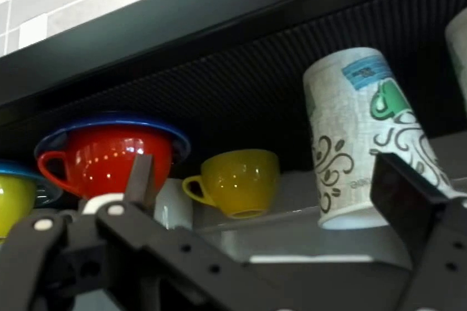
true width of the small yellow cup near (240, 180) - 7.6 cm
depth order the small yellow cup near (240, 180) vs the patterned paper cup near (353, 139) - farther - the small yellow cup
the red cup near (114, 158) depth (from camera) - 32.3 cm
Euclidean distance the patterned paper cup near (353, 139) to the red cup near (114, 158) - 17.7 cm
